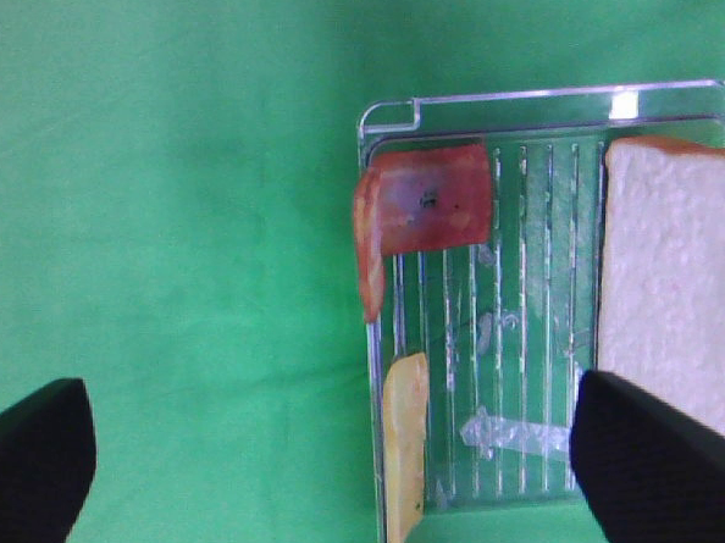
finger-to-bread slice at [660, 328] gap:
159 mm
